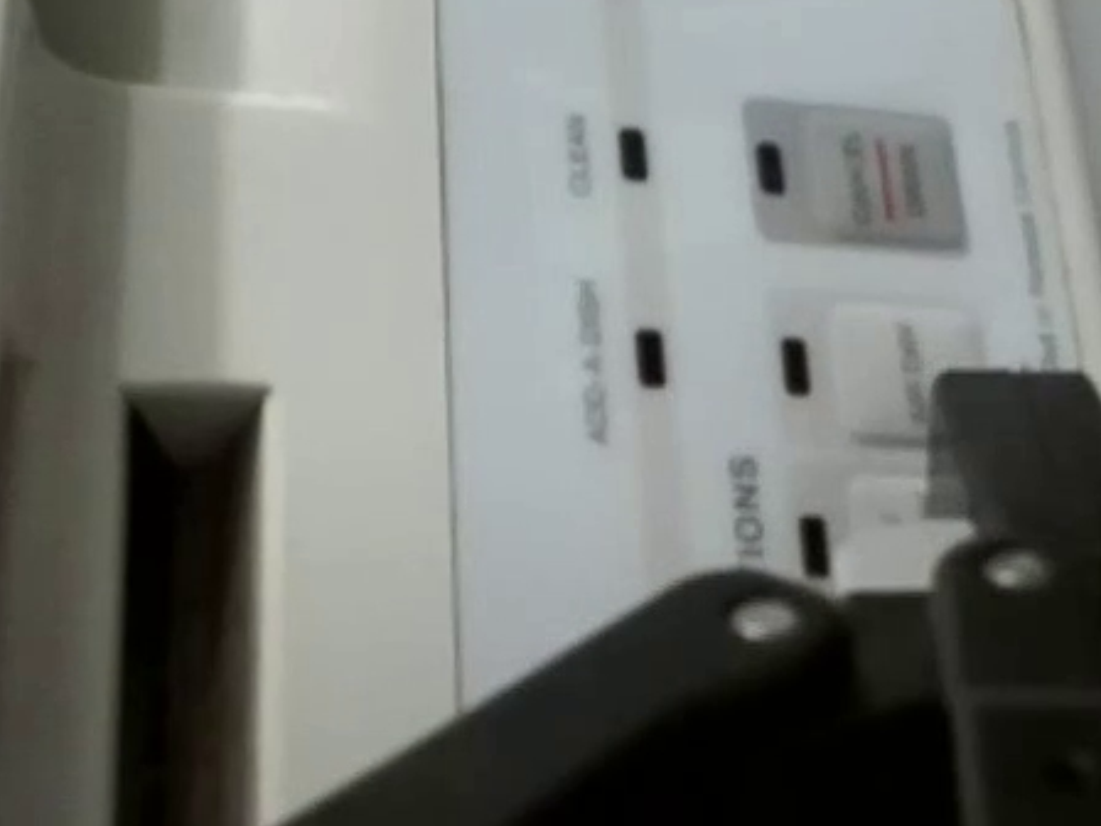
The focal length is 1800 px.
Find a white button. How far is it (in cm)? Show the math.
Position in the image: (895, 345)
Opposite edges: (905, 308), (905, 443)
Size in the image = 443 − 308 = 135 px
Actual size ≈ 1.4 cm
Distance from the camera = focal length × actual size / size in the image = 1800 × 1.4 / 135 = 18.7 cm
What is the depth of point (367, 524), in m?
0.156
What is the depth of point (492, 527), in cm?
16.0
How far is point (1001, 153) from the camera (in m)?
0.200
